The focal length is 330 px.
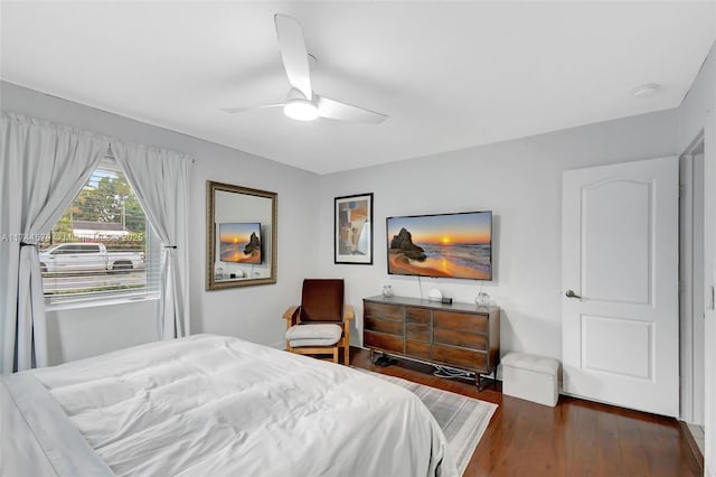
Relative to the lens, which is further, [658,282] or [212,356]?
[658,282]

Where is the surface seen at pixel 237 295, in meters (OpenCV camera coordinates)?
(-1.40, 0.66, 3.81)

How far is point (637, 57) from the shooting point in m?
1.97

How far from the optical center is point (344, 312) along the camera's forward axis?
4.13 metres

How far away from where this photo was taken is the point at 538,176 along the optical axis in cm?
331

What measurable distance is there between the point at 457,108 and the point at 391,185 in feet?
5.73

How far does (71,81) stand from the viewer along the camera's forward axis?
2297 millimetres

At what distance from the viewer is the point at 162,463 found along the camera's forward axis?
1.08 metres

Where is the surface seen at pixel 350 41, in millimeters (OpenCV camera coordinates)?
(-41, -1100, 1835)

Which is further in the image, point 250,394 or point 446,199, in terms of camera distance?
point 446,199

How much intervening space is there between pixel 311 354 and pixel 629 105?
12.5ft

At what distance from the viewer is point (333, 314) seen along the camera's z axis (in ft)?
14.1

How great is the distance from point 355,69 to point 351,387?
191cm

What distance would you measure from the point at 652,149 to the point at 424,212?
2.16 metres

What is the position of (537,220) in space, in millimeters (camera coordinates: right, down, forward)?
(1818, -187, 3316)

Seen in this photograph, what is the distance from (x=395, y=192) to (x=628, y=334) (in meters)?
2.75

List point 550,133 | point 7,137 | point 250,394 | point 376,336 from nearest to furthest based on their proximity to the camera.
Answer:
point 250,394
point 7,137
point 550,133
point 376,336

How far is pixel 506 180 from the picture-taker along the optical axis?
3.51 meters

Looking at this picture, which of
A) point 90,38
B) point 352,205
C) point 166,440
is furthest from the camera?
point 352,205

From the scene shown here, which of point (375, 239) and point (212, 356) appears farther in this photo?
point (375, 239)

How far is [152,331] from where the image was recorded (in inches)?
120

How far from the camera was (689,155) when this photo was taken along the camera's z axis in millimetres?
2564

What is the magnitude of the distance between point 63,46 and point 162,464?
2.30m
